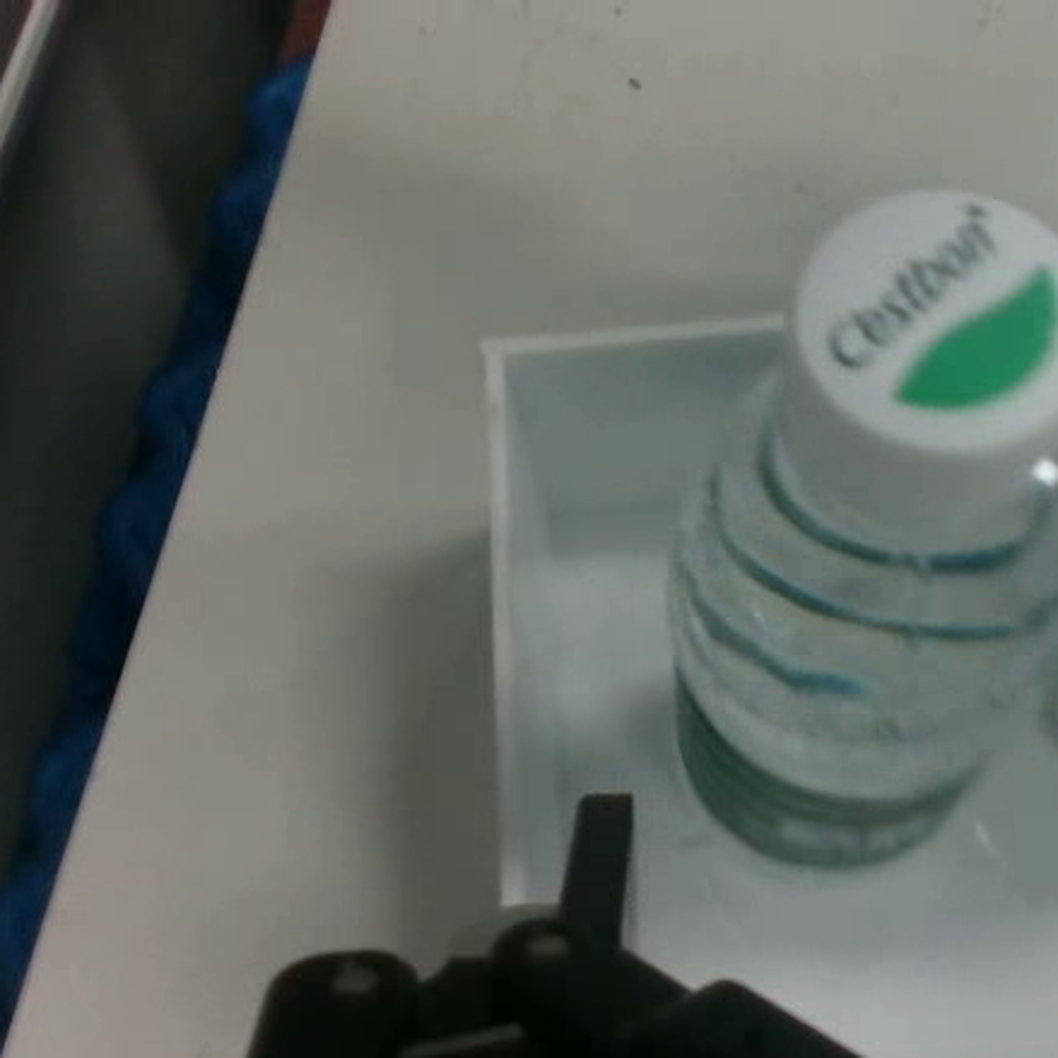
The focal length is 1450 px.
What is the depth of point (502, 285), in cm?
38.6
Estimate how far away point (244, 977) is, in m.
0.32
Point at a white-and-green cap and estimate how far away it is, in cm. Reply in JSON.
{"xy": [943, 350], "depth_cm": 18.9}
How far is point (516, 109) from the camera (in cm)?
40.7
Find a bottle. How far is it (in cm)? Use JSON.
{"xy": [880, 553], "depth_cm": 20.5}
